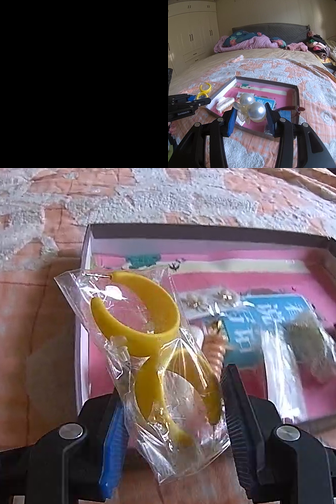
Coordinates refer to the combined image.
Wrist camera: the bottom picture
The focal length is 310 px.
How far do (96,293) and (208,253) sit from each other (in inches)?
9.42

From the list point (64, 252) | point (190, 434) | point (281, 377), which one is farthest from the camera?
point (64, 252)

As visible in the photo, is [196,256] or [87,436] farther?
[196,256]

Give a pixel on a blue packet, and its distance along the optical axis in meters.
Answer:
(259, 317), 0.272 meters

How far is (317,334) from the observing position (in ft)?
0.781

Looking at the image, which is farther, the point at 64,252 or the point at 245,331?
the point at 64,252

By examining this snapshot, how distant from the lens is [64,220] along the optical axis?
35.1 centimetres

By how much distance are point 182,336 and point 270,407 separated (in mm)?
44

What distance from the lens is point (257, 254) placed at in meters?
0.340

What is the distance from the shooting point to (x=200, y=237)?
321mm

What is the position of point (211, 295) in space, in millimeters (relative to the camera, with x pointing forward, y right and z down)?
(268, 38, -35)

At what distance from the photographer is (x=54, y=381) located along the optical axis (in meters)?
0.207

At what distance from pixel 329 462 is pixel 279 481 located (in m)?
0.017

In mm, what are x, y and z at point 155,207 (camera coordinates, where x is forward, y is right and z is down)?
(402, -19, -176)

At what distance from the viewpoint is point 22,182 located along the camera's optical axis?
0.428m

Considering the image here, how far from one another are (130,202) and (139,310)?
33.4 cm

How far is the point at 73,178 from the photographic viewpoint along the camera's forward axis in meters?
0.448

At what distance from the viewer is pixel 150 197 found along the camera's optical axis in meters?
0.426
